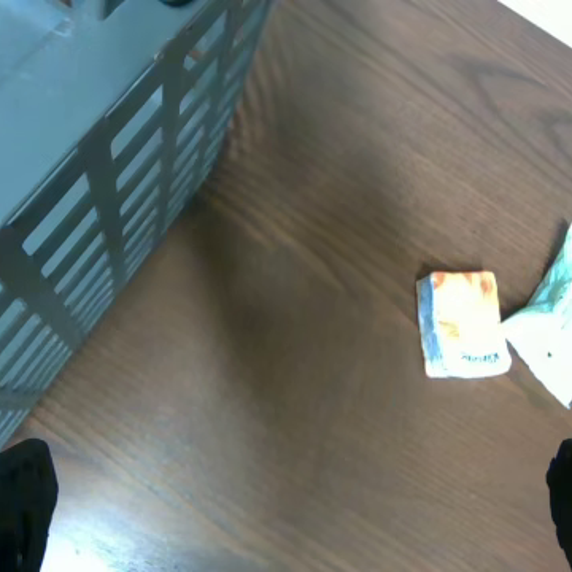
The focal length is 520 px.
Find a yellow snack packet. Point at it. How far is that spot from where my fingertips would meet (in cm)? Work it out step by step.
Where the fingertips would meet: pixel (293, 469), depth ~ 9.5 cm
Yellow snack packet: pixel (464, 350), depth ~ 36.0 cm
Forward = object depth - fingertip depth = 36.0 - 9.5 = 26.5 cm
Right of the fingertips ~ 11.7 cm
Down from the fingertips ~ 1.0 cm
Total distance = sqrt(forward**2 + right**2 + down**2) = sqrt(26.5**2 + 11.7**2 + 1.0**2) = 29.0 cm
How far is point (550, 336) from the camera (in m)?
0.373
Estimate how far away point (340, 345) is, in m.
0.369
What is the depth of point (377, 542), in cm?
33.6
